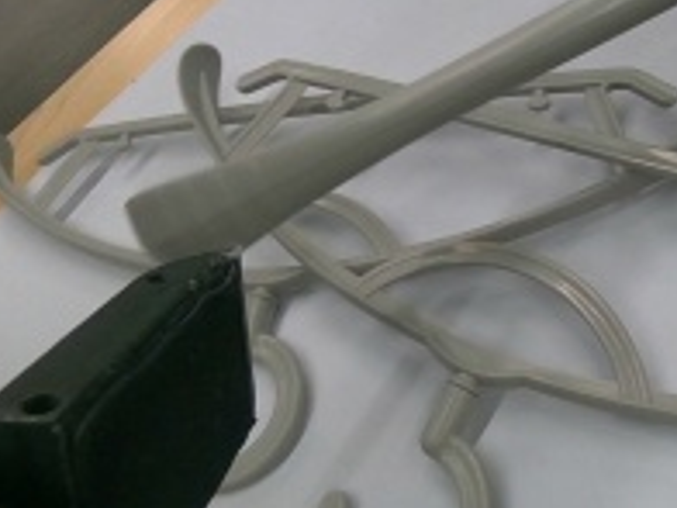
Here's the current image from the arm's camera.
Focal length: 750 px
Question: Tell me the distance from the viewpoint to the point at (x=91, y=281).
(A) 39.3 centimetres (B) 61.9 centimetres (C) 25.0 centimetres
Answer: A

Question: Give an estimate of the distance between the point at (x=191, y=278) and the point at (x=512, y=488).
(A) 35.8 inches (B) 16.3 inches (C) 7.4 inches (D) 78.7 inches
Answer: C

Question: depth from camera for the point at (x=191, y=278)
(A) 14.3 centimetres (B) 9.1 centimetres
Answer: B

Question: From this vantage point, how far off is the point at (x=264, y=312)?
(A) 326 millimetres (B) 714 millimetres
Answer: A

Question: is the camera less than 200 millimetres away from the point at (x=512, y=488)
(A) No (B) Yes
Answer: A

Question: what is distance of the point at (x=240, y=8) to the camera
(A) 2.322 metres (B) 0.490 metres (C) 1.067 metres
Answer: B

